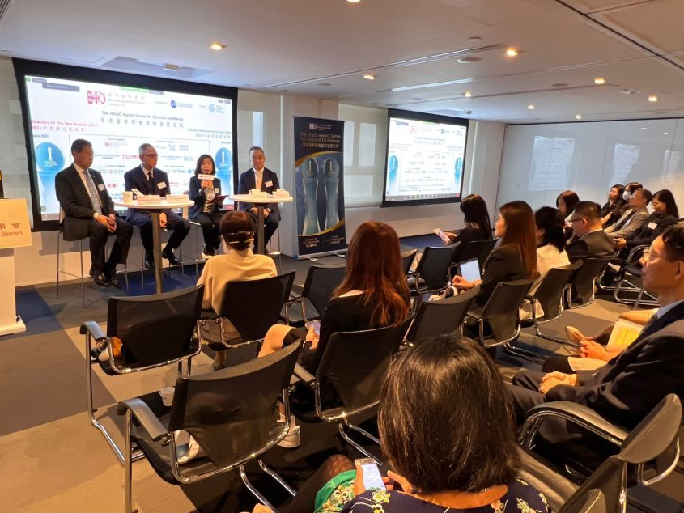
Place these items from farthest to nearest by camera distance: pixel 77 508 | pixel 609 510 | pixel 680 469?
1. pixel 680 469
2. pixel 77 508
3. pixel 609 510

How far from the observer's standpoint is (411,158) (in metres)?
8.73

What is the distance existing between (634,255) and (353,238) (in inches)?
188

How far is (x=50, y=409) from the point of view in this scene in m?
2.55

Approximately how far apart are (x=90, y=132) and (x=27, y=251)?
151cm

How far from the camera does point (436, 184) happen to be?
9422 millimetres

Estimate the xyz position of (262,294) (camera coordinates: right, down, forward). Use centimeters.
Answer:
(-47, 23, 257)

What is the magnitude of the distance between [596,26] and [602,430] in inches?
108

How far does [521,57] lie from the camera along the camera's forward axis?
393cm

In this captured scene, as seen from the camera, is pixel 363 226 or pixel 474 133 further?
pixel 474 133

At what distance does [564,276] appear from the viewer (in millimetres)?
3179

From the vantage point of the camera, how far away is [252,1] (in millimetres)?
2679

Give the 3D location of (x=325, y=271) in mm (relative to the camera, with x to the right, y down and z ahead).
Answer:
(-123, 107, 3095)

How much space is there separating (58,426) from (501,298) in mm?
2691

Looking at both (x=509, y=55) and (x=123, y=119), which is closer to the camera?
(x=509, y=55)

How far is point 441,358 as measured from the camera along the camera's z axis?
82cm

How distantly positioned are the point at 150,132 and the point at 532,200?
8511mm

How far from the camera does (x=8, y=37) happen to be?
3569 millimetres

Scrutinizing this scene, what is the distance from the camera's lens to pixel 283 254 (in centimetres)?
709

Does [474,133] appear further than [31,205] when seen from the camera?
Yes

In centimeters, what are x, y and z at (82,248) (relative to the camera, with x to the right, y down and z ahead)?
(-309, -9, 512)

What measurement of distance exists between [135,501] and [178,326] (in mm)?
823

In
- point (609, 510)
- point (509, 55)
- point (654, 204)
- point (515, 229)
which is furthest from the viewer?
point (654, 204)
